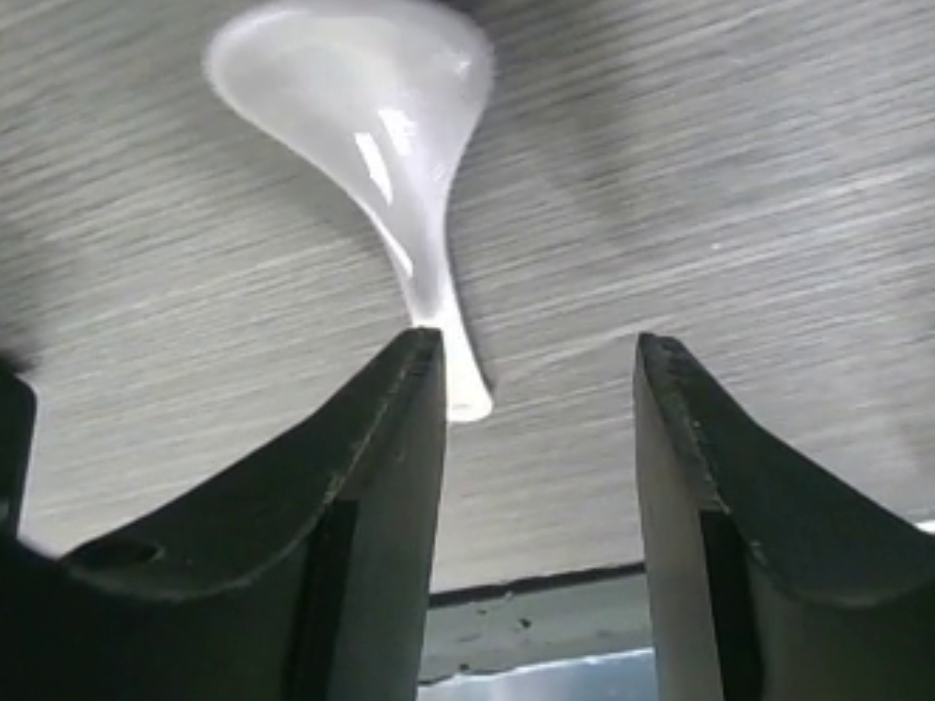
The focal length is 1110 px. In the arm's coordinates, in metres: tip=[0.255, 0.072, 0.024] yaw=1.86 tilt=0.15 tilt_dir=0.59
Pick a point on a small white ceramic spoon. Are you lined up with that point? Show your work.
Small white ceramic spoon: pixel (371, 80)
Where the gripper would land: (531, 264)
Offset right in the image ≈ -0.016 m
Offset up in the image ≈ 0.049 m
Image right, in the arm's axes = (cos(yaw), sin(yaw)) = (cos(1.86), sin(1.86)) = (-0.285, 0.958)
Image up, in the arm's axes = (-sin(yaw), cos(yaw)) = (-0.958, -0.285)
Move = offset right · image right + offset up · image up = -0.016 · (-0.285, 0.958) + 0.049 · (-0.958, -0.285) = (-0.042, -0.029) m
Target = tip + move = (0.255, 0.072) + (-0.042, -0.029) = (0.213, 0.043) m
Distance to move = √((-0.042)² + (-0.029)²) = 0.051 m
Lined up (within 0.02 m)? 0.051 ≥ 0.02, so no
